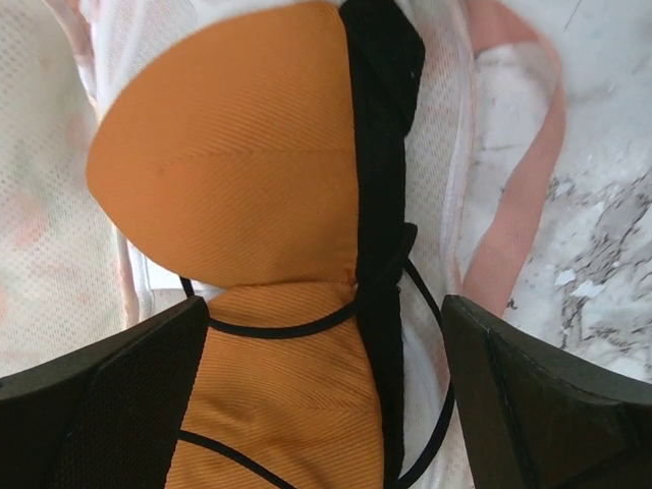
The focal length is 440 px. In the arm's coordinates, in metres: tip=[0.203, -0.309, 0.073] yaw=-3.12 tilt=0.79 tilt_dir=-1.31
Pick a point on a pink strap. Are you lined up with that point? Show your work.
Pink strap: at (498, 28)
Spot straight below the gripper: (344, 287)
Error right in the image ≈ 0.059 m
Error up in the image ≈ 0.105 m
Image right, in the arm's axes = (cos(yaw), sin(yaw)) = (cos(-3.12), sin(-3.12)) = (-1.000, -0.022)
Image up, in the arm's axes = (-sin(yaw), cos(yaw)) = (0.022, -1.000)
Move = error right · image right + error up · image up = 0.059 · (-1.000, -0.022) + 0.105 · (0.022, -1.000) = (-0.057, -0.106) m
Goal = tip + move = (0.203, -0.309) + (-0.057, -0.106) = (0.146, -0.415) m
Distance to move = √((-0.057)² + (-0.106)²) = 0.120 m
Lined up (within 0.02 m)? 0.120 ≥ 0.02, so no
